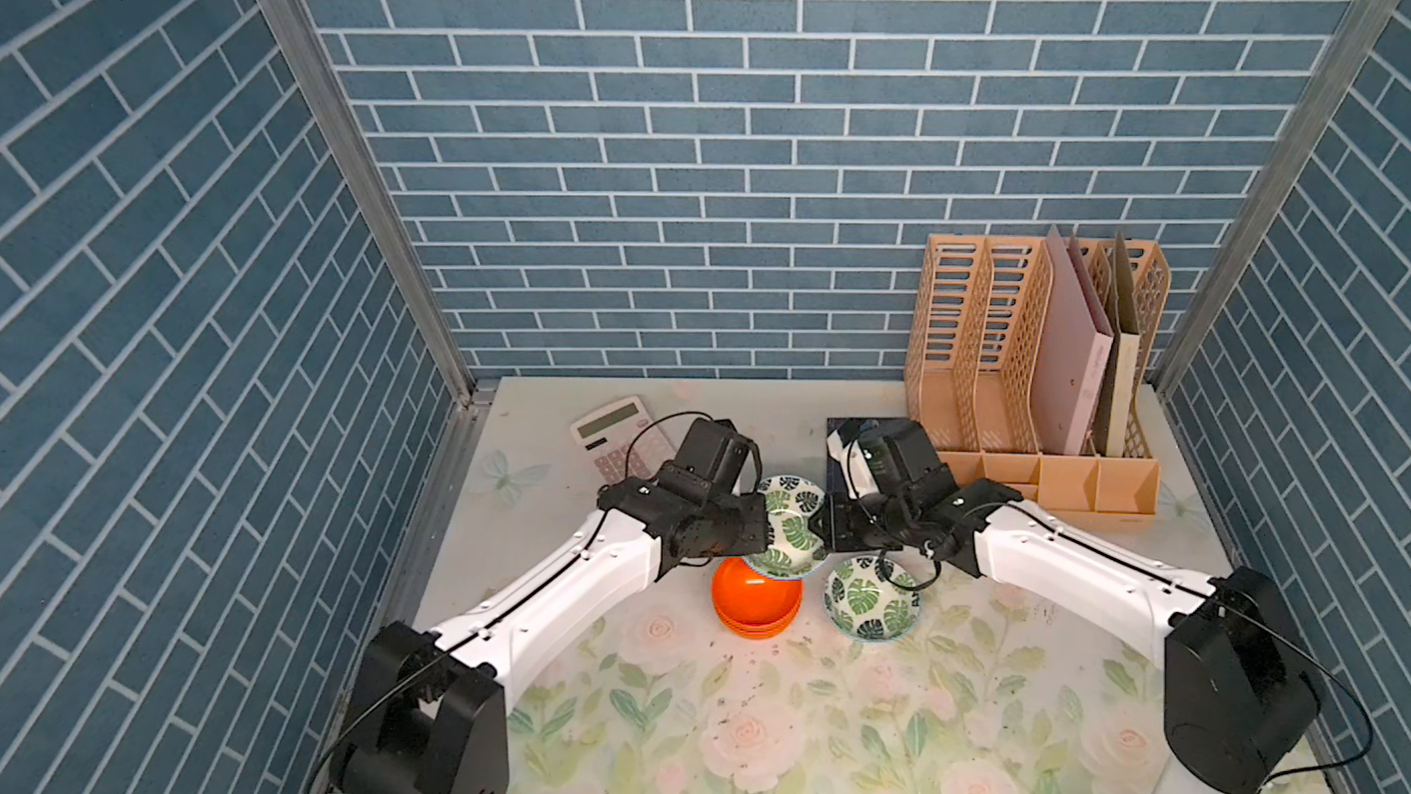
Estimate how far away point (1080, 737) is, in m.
0.871
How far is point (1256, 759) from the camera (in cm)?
47.1
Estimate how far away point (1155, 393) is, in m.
1.244
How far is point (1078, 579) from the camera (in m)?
0.551
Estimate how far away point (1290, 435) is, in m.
0.969
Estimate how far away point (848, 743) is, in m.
0.863
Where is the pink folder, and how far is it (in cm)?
(1075, 337), 89.9 cm
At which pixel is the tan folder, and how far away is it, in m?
(1122, 394), 0.948 m
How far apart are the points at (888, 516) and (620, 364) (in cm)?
67.1
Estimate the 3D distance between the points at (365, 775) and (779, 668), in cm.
53.8
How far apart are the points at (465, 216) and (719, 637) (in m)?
0.678
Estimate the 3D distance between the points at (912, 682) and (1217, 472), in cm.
60.9
